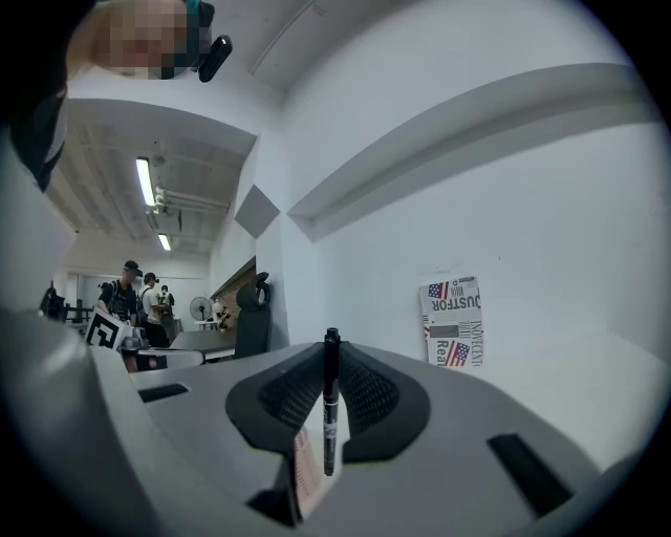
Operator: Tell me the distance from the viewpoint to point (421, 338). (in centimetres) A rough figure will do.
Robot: roughly 46 cm
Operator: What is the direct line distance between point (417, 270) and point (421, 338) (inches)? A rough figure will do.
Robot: roughly 9 in
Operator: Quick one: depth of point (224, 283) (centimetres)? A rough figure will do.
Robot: roughly 227 cm
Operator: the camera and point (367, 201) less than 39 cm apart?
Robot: no
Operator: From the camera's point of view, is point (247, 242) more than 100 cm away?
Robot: yes
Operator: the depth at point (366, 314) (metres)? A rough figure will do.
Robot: roughly 0.62 m
